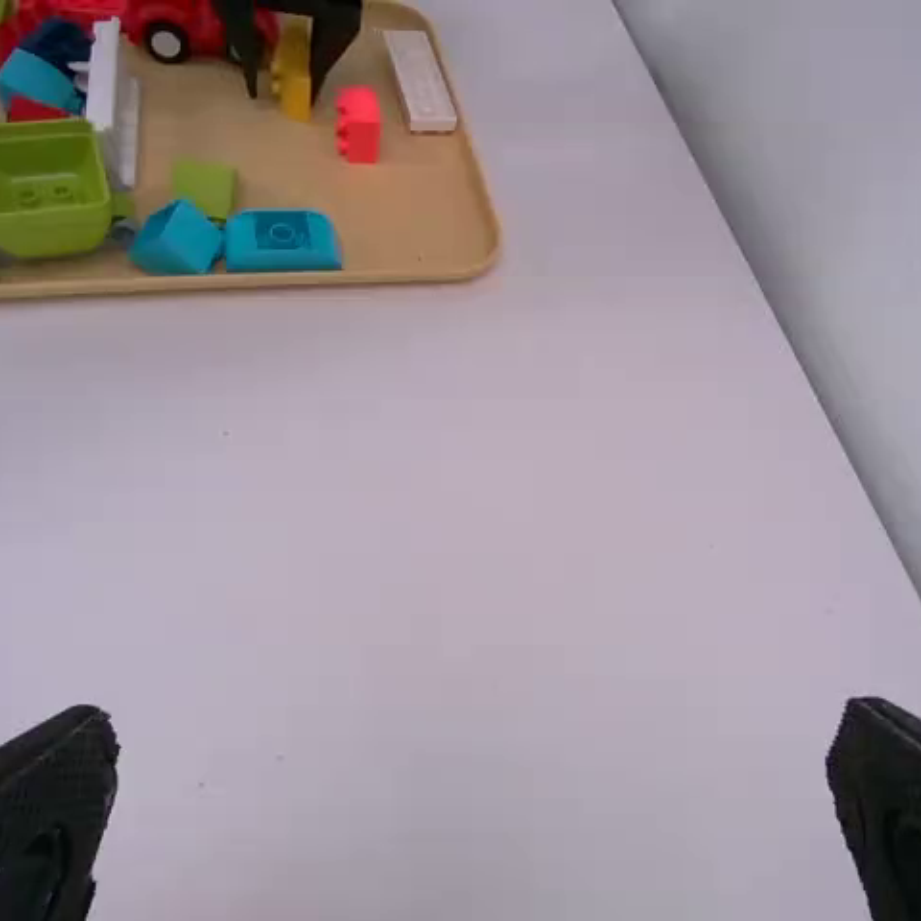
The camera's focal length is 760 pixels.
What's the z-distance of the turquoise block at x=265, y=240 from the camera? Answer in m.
0.42 m.
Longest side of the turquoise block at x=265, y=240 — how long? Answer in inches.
2 in.
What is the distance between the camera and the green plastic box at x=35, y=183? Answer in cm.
40 cm.
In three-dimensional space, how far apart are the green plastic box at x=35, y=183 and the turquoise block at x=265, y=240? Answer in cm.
12 cm.
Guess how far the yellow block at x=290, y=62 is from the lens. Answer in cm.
47 cm.
